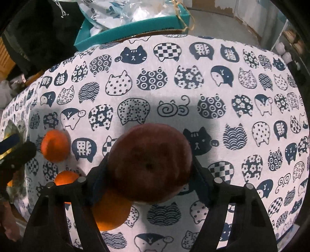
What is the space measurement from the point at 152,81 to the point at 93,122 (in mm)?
98

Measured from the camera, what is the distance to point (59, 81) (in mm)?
172

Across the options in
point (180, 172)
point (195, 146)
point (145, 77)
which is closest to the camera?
point (180, 172)

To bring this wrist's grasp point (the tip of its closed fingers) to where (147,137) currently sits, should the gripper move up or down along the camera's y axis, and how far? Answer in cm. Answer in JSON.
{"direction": "up", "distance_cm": 2.8}

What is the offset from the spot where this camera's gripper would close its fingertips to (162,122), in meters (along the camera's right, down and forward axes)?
(0.014, -0.040, 0.013)

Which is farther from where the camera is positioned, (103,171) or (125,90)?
(125,90)

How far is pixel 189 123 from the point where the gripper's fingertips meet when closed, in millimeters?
61

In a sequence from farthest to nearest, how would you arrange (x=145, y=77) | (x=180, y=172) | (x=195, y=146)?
1. (x=145, y=77)
2. (x=195, y=146)
3. (x=180, y=172)

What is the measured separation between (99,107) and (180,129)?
4.41 inches

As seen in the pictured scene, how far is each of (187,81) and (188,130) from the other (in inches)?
2.58

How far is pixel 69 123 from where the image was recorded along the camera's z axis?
15.1 centimetres

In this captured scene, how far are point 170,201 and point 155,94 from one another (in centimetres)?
13.2

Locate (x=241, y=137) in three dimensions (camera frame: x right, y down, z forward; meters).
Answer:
(0.119, 0.015, 0.122)

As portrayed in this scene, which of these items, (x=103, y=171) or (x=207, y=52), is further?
(x=207, y=52)

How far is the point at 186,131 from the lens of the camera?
137 mm

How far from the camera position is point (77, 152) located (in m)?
0.140

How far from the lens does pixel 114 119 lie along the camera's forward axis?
0.149m

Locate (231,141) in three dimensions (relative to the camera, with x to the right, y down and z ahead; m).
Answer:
(0.102, 0.020, 0.124)

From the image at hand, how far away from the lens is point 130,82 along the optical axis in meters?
0.154

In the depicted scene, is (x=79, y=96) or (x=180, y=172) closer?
(x=180, y=172)

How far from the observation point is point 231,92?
136mm

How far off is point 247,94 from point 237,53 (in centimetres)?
7.3

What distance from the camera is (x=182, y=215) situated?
0.355ft

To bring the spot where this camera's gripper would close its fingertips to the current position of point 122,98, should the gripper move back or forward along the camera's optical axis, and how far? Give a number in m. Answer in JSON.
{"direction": "forward", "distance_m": 0.023}

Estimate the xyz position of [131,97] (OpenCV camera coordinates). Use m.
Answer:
(-0.024, -0.036, 0.152)

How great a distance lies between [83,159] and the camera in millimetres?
138
